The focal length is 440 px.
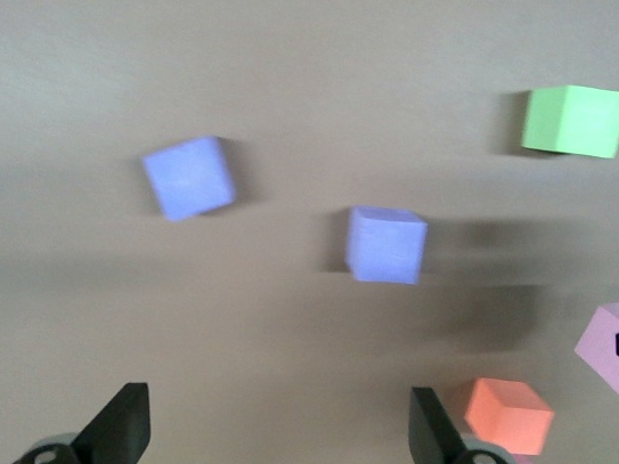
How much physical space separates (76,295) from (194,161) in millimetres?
213

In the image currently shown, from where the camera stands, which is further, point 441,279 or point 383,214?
point 441,279

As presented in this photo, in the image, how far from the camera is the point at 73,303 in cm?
47.0

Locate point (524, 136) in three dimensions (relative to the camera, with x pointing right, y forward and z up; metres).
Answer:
(0.228, 0.468, 0.101)

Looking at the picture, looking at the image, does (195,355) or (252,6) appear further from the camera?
(195,355)

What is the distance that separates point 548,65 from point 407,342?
333 millimetres

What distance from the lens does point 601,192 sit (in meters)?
0.491

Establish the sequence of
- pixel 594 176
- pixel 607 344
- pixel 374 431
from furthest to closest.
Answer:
1. pixel 374 431
2. pixel 594 176
3. pixel 607 344

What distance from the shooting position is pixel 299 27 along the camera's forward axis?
425 millimetres

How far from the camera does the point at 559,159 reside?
0.478m

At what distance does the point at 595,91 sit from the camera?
1.337ft

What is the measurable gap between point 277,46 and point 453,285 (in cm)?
31.7

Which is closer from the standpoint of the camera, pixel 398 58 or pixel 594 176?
pixel 398 58

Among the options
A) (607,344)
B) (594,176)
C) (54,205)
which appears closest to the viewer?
(607,344)

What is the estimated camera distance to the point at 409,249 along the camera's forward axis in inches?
16.44

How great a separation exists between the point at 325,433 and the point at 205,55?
447mm

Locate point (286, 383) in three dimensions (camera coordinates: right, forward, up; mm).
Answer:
(-27, 514, -178)

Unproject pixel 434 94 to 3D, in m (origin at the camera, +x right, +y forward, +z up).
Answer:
(0.127, 0.450, 0.140)

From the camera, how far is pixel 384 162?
0.462 m

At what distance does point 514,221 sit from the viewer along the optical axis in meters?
0.491

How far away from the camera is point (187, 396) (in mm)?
507

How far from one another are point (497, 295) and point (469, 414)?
0.157m

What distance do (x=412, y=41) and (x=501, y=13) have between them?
9.3cm
